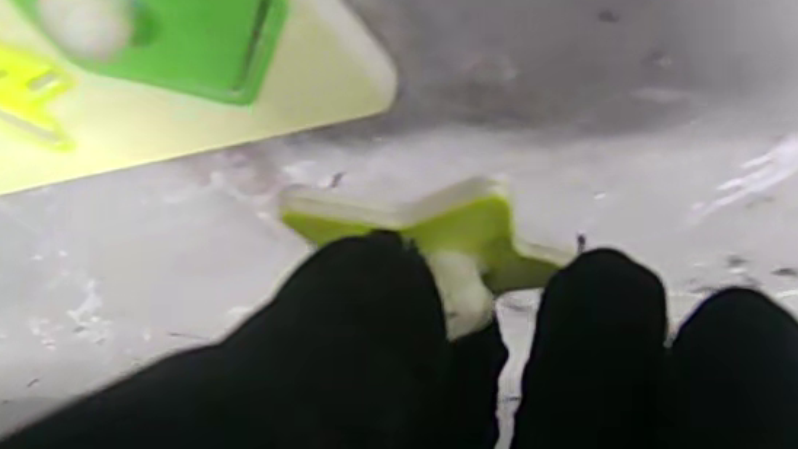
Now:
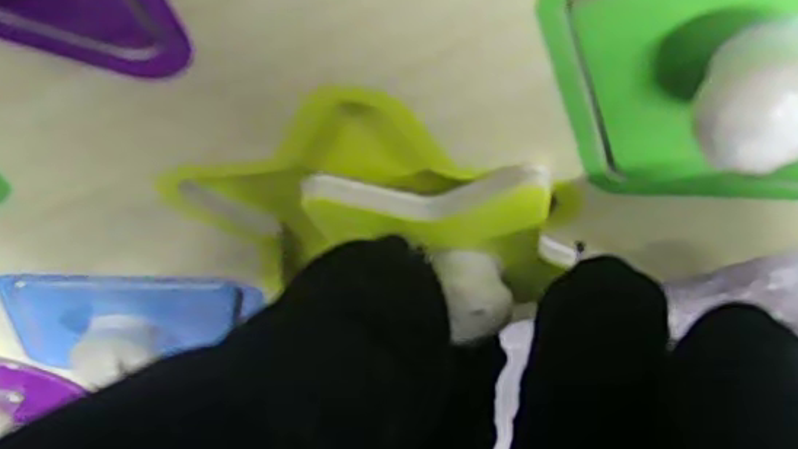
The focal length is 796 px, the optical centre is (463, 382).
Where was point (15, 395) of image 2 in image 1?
out of view
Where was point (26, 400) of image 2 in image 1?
out of view
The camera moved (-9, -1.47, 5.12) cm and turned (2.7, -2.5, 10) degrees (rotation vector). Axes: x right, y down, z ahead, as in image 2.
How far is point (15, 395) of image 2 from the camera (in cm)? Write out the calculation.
Same point in image 1: out of view, so can't triangulate
Depth ≈ 17.1 cm
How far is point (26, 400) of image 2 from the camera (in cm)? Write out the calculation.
Same point in image 1: out of view, so can't triangulate
Depth ≈ 17.4 cm
